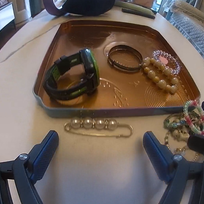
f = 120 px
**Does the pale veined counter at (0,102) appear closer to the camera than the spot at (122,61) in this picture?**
yes

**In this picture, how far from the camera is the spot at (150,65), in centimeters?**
20.1 centimeters

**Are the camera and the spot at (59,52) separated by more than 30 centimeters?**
no

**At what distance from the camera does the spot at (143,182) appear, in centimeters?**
10.3 centimeters

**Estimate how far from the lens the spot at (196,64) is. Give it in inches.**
9.8 inches

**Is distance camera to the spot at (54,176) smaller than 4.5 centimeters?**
no

